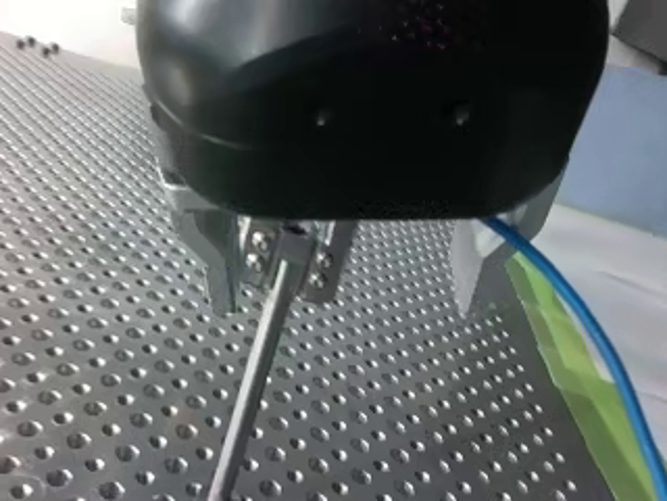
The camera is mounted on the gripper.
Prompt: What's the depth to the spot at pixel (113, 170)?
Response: Around 50 cm.

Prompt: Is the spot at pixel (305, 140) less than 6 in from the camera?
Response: yes

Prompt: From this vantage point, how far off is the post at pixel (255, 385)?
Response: Roughly 21 cm from the viewpoint.

